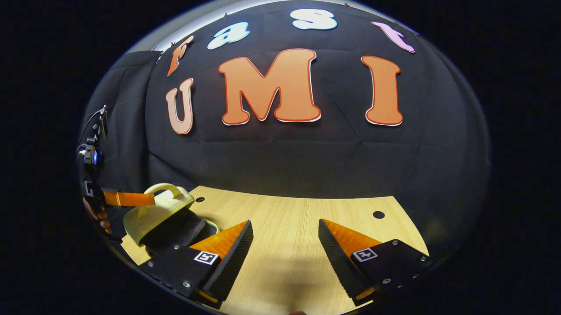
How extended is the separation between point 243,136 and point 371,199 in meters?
0.63

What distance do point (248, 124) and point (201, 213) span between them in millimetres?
482

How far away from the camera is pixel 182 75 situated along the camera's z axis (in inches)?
17.48

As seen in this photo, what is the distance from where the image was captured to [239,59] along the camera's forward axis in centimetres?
37.7

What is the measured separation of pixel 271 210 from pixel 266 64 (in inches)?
24.70

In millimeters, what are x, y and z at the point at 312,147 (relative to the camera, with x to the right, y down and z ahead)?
(106, -55, 474)

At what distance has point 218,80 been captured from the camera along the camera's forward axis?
16.84 inches

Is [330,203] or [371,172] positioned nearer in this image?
[371,172]

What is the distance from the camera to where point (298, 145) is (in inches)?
18.92

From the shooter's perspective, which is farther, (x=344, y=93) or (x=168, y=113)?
(x=168, y=113)

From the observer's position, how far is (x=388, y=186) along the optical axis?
48.4cm

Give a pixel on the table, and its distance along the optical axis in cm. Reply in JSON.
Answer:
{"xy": [298, 209], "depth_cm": 54.0}

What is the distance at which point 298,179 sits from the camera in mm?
560

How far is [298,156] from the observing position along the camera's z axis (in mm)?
505

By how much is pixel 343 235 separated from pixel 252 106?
475 millimetres

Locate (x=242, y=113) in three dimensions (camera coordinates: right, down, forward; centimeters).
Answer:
(-14.2, -19.3, 46.5)

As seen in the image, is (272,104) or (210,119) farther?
(210,119)

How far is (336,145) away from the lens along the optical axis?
452mm
